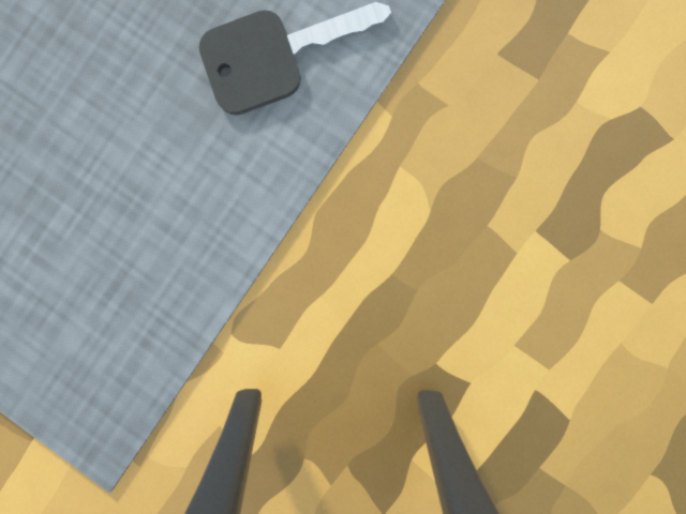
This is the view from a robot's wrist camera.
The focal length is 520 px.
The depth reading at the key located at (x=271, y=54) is 0.146 m.
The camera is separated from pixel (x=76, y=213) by 0.152 m.
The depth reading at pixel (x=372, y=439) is 0.147 m.
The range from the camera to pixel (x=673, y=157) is 0.143 m.
